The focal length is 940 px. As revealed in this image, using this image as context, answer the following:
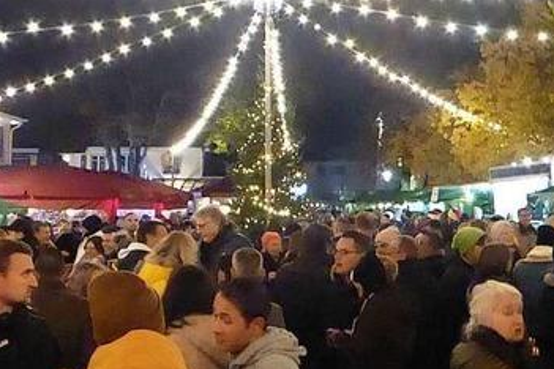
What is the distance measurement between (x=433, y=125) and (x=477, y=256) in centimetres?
3773

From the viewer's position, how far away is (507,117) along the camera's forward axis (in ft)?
111

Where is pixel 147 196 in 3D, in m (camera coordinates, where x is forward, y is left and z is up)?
(16.67, 2.31, -0.21)

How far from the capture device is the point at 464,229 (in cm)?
845

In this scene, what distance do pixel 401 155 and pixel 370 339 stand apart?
47772 mm

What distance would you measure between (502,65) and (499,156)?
4.05m

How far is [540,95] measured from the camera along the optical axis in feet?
110

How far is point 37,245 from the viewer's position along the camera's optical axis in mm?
8566

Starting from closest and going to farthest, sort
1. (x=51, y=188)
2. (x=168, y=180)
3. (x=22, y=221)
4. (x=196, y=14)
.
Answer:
(x=22, y=221), (x=51, y=188), (x=196, y=14), (x=168, y=180)

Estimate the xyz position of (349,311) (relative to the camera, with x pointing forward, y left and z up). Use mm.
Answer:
(6664, -501, -883)

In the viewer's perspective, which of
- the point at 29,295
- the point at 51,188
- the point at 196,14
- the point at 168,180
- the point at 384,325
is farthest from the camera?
the point at 168,180

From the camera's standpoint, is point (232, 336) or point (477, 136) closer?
point (232, 336)

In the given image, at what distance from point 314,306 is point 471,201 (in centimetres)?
3273

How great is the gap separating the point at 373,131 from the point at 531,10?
39.0 meters

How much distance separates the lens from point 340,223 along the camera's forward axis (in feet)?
36.7

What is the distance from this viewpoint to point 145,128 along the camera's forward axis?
160 feet

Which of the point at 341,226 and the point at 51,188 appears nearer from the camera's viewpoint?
the point at 341,226

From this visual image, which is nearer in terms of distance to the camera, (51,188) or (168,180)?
(51,188)

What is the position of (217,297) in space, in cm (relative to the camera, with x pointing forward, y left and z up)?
(380, 24, -45)

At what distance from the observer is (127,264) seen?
699 cm

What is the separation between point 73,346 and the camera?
469 centimetres

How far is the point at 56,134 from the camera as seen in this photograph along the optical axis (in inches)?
2138

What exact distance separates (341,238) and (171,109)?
42.4 metres
